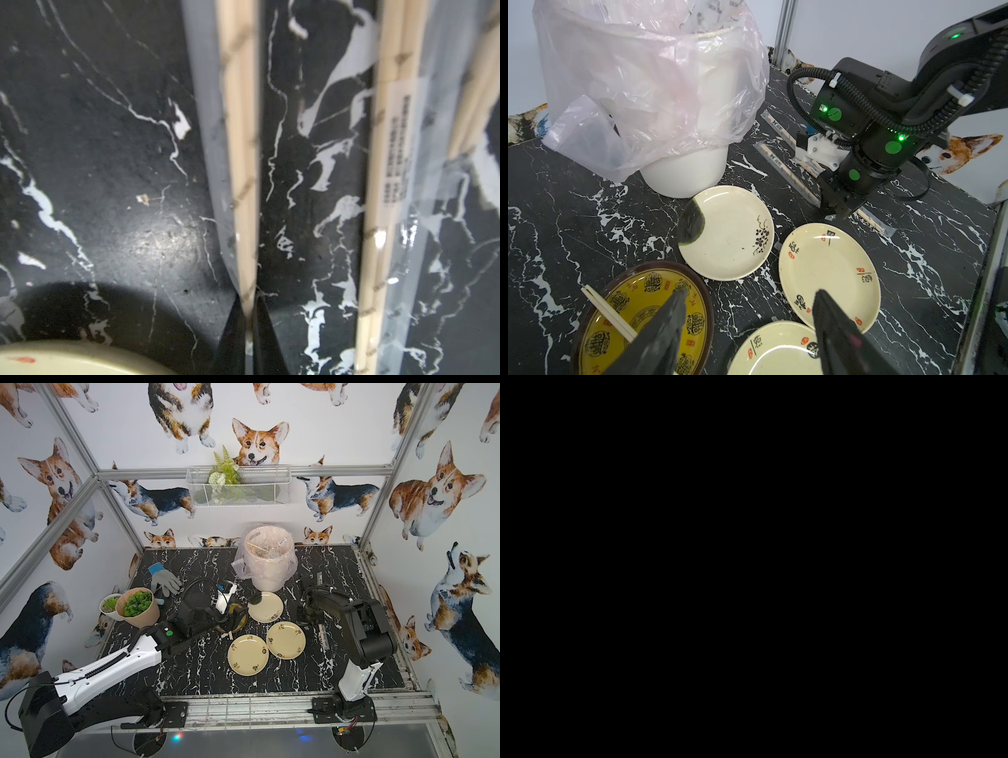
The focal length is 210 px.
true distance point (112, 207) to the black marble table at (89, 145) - 2.1 centimeters
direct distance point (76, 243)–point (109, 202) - 2.4 centimeters
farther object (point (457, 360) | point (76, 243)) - Point (457, 360)
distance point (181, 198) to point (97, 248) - 4.2 centimeters
